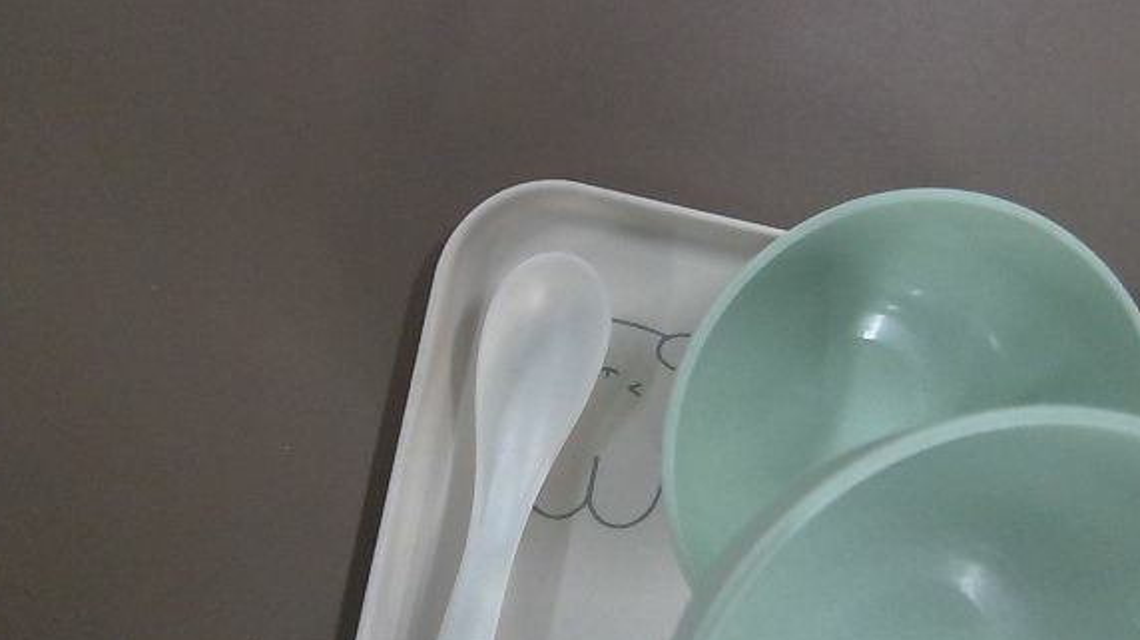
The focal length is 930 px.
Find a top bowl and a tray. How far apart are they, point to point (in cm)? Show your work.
Top bowl: pixel (907, 310), depth ≈ 27.5 cm
Tray: pixel (596, 595), depth ≈ 28.4 cm
Gap in the image plane ≈ 12.7 cm
Depth gap = 28.4 - 27.5 = 0.9 cm
Distance = √(gap in the image plane² + depth gap²) = √(12.7² + 0.9²) = 12.7 cm
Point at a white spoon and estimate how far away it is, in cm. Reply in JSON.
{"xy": [549, 320], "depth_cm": 26.4}
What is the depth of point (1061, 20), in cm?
29.7
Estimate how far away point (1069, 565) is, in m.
0.190
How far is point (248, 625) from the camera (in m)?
0.274
